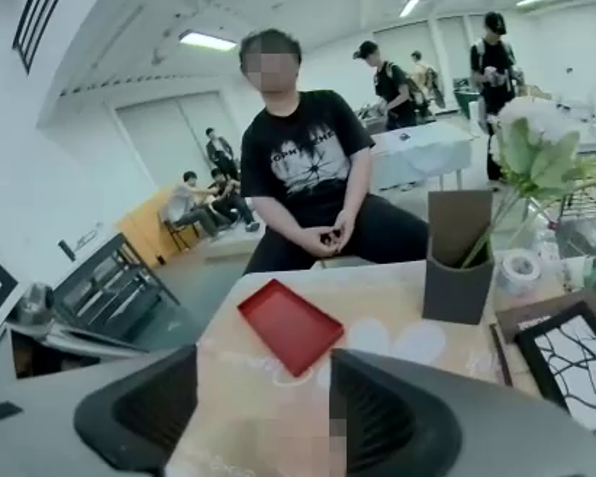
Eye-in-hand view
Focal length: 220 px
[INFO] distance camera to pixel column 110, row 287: 49.6 inches
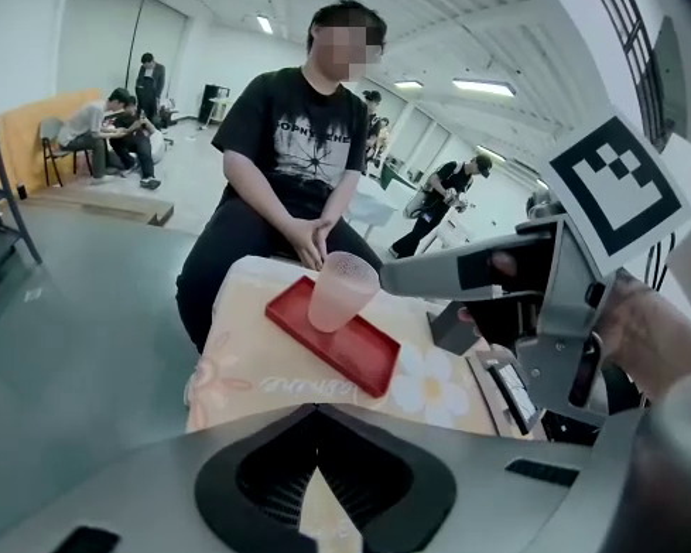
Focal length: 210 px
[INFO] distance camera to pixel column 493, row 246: 4.3 inches
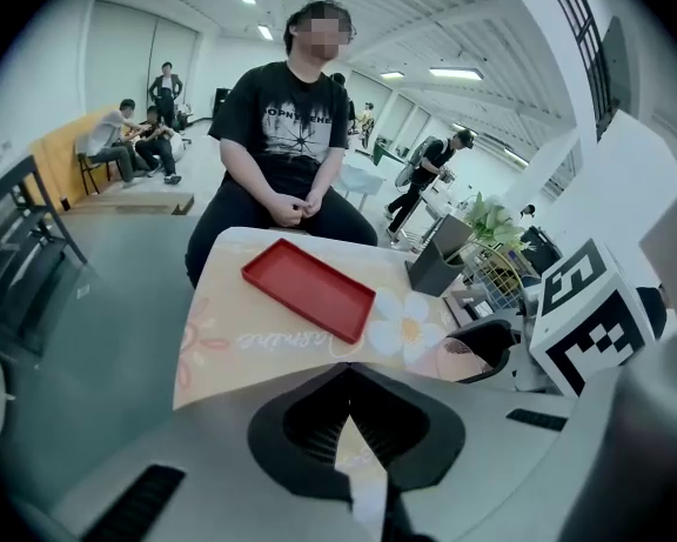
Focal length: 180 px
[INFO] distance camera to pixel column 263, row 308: 9.2 inches
